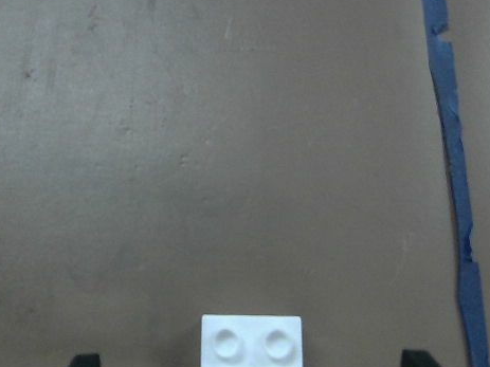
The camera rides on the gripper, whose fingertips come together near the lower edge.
[INFO] tip-to-white block at [250, 353] offset (cm; count right and down and forward as positive): (+0.0, -0.7, -0.7)
